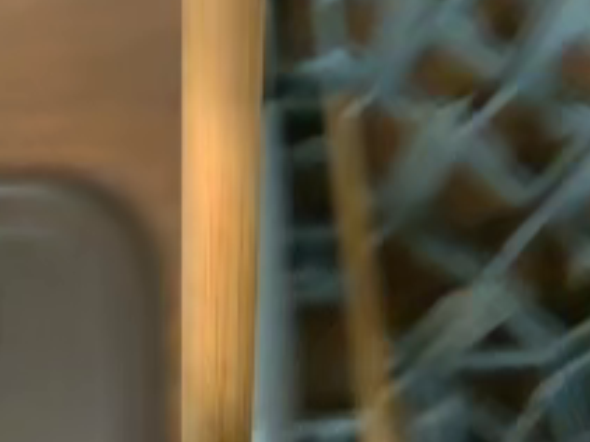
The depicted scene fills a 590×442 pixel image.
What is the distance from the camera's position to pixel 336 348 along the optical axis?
1.027ft

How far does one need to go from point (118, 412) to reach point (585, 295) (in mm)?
165

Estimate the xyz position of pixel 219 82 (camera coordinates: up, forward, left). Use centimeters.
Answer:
(1.2, 7.6, 0.7)

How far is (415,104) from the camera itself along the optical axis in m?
0.344

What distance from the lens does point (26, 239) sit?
0.324 metres

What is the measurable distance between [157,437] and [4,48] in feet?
0.550

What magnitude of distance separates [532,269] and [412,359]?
55 mm

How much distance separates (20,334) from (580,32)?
0.779 feet

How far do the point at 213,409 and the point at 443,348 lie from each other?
0.766ft

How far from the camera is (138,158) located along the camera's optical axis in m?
0.343

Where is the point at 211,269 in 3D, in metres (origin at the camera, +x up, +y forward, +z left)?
(-0.004, 0.081, 0.008)

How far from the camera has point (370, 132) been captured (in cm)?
33.7

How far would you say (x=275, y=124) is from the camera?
334mm

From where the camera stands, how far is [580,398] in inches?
12.09

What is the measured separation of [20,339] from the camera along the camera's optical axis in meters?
0.312

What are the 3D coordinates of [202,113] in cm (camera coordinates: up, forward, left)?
(0.9, 7.7, 0.8)

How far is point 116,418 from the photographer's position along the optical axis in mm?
305
